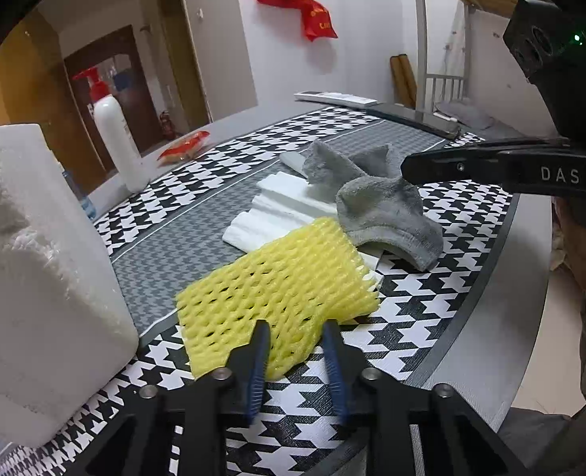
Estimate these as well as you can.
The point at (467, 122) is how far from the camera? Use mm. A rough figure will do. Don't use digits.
One thousand seventy-seven millimetres.

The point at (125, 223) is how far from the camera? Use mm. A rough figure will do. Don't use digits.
Two hundred forty-one millimetres.

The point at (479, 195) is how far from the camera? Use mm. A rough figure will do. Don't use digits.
One hundred ninety-nine millimetres.

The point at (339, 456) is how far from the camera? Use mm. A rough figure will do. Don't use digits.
Seventy-seven millimetres.

